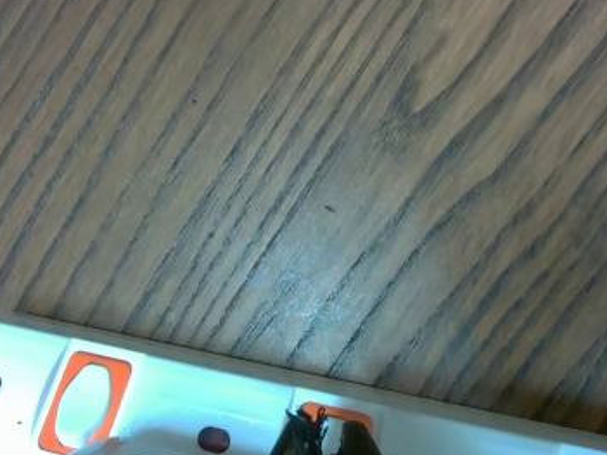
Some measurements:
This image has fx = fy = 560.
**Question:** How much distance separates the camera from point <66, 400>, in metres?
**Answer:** Approximately 0.13m

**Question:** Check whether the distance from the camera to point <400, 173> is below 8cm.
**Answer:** No

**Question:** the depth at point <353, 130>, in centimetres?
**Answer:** Approximately 15cm

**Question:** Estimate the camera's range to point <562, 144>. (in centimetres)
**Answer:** Approximately 13cm

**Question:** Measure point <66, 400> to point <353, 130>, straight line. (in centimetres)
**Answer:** Approximately 9cm

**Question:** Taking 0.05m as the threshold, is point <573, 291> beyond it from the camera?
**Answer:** Yes

